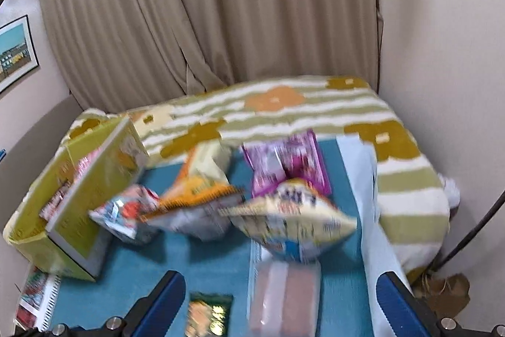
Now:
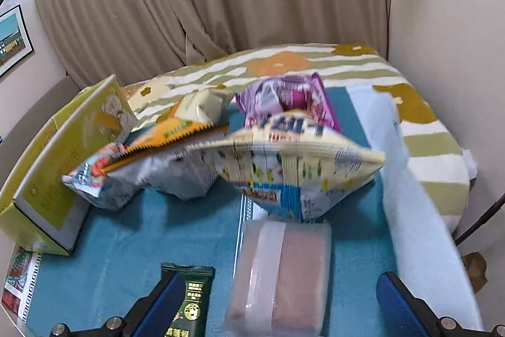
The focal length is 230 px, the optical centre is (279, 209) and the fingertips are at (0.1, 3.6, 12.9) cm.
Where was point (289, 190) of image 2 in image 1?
[291, 243]
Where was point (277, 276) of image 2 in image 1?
[283, 301]
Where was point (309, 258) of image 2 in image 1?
[305, 287]
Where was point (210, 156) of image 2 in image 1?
[236, 218]
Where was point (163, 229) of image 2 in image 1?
[186, 264]
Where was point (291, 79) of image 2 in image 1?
[291, 141]
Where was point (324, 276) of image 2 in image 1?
[316, 300]
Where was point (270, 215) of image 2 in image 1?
[275, 256]
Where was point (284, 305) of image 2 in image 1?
[288, 321]
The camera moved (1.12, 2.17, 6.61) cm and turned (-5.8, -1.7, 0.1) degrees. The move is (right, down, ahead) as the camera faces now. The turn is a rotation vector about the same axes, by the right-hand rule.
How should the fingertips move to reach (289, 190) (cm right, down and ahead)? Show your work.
Same point in image 1: (291, 243)
Lens distortion: small
With the camera's turn undone = (291, 243) rotated by (5.8, 1.7, -0.1) degrees = (298, 219)
Disparity in y = 219 - 190 = 29 px
Pixels from centre = 219 - 209 = 10 px
Depth = (focal length × move down - pixels from centre × move ahead) / disparity = (230 × 2.17 - 10 × 6.61) / 29 = (499.1 - 66.1) / 29 = 433 / 29 = 14.9 cm
Right of the camera = (x - centre x) × depth / focal length = (289 - 279) × 14.9 / 230 = 0.6 cm
Down from the camera = (y - centre y) × depth / focal length = (190 - 209) × 14.9 / 230 = -1.2 cm
From the fingertips = (right, down, depth) - fingertips = (0.6, -1.2, 14.9) - (0.1, 3.6, 12.9) = (0.5, -4.8, 2.0) cm
Would closing now pinch that exact spot? no
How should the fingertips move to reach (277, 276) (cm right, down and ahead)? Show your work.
Same point in image 1: (283, 301)
Lens distortion: small
With the camera's turn undone = (283, 301) rotated by (5.8, 1.7, -0.1) degrees = (290, 275)
Disparity in x = 290 - 277 = 13 px
Pixels from centre = 290 - 279 = 11 px
Depth = (focal length × move right - pixels from centre × move ahead) / disparity = (230 × 1.12 - 11 × 6.61) / 13 = (257.6 - 72.71) / 13 = 184.89 / 13 = 14.2 cm
Right of the camera ≈ -0.1 cm
Down from the camera ≈ 4.3 cm
From the fingertips = (right, down, depth) - fingertips = (-0.1, 4.3, 14.2) - (0.1, 3.6, 12.9) = (-0.2, 0.7, 1.3) cm
Would closing now pinch that exact spot? maybe
